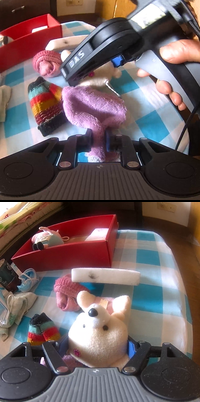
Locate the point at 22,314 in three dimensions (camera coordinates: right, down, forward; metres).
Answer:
(-0.166, 0.025, 0.204)

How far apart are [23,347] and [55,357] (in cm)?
3.2

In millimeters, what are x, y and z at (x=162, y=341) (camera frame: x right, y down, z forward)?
(94, 57, 146)

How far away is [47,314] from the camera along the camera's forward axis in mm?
204

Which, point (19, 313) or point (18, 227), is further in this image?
point (18, 227)

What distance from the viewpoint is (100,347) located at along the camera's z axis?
10.1cm

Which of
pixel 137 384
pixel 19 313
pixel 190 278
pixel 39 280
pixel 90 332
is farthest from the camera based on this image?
pixel 190 278

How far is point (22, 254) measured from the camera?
27.7 centimetres

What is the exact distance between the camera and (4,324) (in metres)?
0.170

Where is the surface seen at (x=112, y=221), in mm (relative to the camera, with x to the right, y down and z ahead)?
(31, -199, 230)

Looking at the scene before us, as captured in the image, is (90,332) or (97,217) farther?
(97,217)

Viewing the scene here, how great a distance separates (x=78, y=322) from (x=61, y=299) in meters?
0.068

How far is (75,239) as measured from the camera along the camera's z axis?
1.105 feet

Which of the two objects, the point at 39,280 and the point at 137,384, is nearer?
the point at 137,384

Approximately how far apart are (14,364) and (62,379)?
32 mm

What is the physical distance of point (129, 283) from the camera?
157 millimetres

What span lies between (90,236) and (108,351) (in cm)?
30.4

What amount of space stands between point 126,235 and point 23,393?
0.384 meters

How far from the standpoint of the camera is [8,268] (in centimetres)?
21.6

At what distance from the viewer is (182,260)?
0.577m

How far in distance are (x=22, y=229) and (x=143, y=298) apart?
2.110ft

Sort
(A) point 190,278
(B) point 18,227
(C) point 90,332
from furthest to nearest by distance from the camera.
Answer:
(A) point 190,278 → (B) point 18,227 → (C) point 90,332

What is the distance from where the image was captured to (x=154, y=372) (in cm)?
5.0
